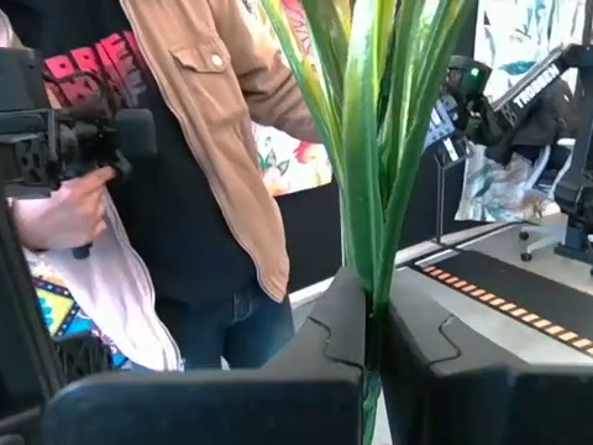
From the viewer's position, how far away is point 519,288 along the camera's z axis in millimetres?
2207

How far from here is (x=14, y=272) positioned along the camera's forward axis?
0.114 meters

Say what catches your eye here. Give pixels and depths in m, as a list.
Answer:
- person (173, 161): 0.518 m

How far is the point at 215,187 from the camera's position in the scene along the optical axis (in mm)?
550

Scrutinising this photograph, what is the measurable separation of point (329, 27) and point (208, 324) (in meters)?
0.601

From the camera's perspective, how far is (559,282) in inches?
87.52

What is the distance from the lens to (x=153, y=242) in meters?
0.541

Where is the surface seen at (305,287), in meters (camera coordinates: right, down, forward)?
(0.059, 0.378, 2.355)

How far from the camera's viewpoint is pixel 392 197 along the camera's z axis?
0.093 m

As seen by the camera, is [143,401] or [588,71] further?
[588,71]

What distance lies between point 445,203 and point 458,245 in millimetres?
318

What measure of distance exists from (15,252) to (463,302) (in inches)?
89.98

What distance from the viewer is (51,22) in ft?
1.420

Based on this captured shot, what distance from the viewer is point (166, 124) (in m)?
0.500

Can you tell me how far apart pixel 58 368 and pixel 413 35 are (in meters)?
0.138

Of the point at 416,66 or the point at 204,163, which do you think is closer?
the point at 416,66

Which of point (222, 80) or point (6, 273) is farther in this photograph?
point (222, 80)

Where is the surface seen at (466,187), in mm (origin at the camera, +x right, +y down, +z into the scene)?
(1226, -255, 2813)
